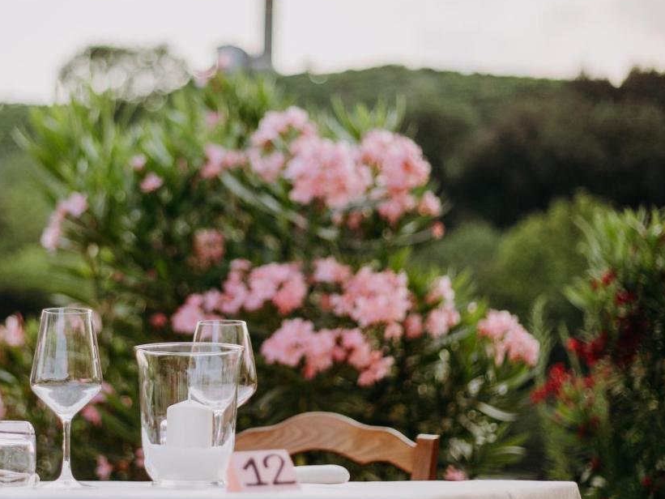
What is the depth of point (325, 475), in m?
1.40
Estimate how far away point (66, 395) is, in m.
1.36
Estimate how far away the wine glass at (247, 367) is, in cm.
141.8
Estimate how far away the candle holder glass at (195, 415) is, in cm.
128.2
